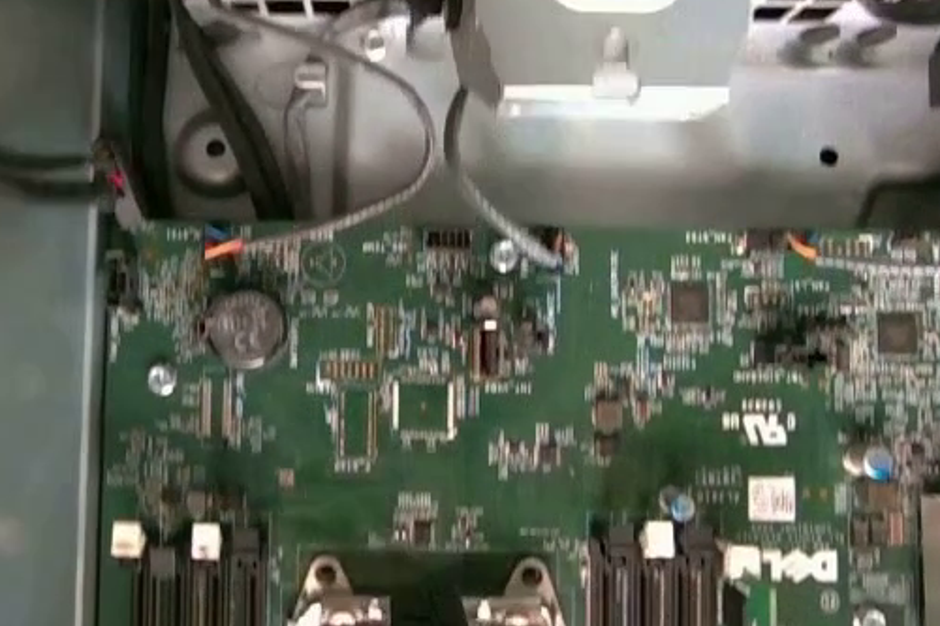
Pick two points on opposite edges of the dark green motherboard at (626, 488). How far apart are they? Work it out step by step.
Actual span ≈ 22.7 cm
Endpoints: (103, 480), (923, 494)
Span in the image = √((923 − 103)² + (494 − 480)²) = 820 px
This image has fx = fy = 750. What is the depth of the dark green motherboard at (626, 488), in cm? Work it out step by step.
Depth = focal length × actual span ÷ span in the image = 750 × 22.7 ÷ 820 = 20.8 cm
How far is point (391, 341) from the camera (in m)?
0.207
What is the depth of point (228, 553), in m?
0.194
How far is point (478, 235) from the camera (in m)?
0.208
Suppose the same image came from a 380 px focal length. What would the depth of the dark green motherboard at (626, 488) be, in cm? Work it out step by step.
Depth = focal length × actual span ÷ span in the image = 380 × 22.7 ÷ 820 = 10.5 cm
